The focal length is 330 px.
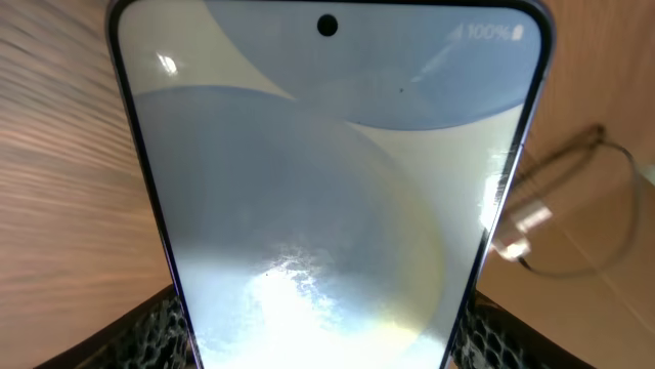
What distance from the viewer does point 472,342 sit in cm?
8.3

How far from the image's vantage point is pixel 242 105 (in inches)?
2.45

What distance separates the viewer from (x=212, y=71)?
60mm

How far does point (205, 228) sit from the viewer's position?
2.82 inches

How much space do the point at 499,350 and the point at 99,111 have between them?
150 mm

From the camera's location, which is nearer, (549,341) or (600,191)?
(549,341)

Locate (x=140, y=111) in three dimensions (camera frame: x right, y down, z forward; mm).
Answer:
(-35, -14, 61)

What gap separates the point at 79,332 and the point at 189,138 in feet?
0.996

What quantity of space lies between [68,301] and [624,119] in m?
0.590

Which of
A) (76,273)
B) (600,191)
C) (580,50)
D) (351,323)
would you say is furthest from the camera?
(600,191)

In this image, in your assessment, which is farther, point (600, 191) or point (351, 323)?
point (600, 191)

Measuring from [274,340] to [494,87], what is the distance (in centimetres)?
8.0

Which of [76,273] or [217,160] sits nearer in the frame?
[217,160]

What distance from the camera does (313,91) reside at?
62 mm

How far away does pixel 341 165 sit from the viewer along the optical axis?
0.067 m

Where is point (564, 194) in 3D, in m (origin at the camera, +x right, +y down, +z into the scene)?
(0.445, 0.017, 0.621)

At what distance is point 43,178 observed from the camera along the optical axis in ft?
0.458

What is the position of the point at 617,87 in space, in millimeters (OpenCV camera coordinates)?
(274, -92, 311)

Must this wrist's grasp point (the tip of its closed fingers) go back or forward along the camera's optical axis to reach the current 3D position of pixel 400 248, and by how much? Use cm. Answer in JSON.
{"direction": "back", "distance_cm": 2.0}

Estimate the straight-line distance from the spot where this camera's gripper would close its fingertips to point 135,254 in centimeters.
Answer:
17.0

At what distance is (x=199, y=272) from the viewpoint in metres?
0.078

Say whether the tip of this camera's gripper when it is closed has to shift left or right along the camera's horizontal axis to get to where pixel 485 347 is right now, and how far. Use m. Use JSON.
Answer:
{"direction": "right", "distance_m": 0.038}

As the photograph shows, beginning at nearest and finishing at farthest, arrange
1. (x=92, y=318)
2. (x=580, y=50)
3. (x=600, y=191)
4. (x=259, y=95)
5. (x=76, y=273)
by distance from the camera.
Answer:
(x=259, y=95)
(x=76, y=273)
(x=580, y=50)
(x=92, y=318)
(x=600, y=191)

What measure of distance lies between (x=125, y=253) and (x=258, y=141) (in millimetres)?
191

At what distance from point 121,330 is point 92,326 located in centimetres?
27.2

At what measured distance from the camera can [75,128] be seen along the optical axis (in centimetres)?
12.7

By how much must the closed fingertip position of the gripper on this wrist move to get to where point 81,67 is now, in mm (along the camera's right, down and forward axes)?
(-82, -73, 15)
